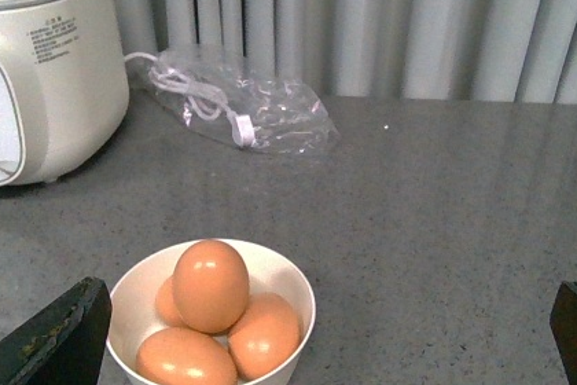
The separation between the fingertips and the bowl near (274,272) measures 26 cm.
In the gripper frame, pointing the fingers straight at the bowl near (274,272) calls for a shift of 1 cm left and 16 cm down.
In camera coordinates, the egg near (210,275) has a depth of 30 cm.
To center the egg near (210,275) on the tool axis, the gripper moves 4 cm left and 13 cm down.
